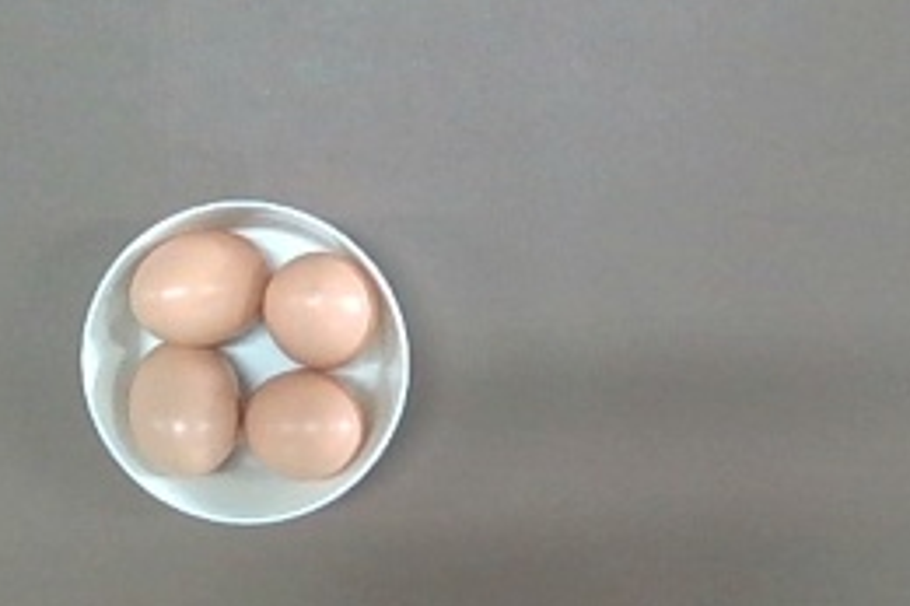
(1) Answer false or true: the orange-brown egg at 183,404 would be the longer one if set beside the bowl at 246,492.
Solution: false
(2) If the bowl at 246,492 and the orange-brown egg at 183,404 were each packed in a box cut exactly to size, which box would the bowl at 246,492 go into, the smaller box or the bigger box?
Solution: the bigger box
